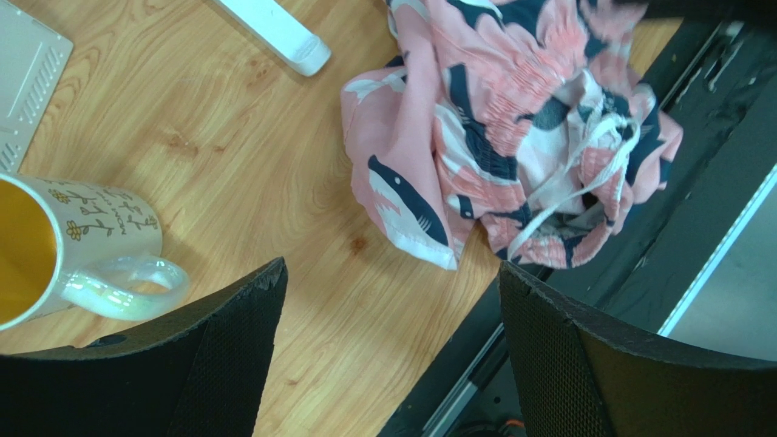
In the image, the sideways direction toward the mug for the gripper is left.
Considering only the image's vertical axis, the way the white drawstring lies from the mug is up.
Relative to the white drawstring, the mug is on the left in the image.
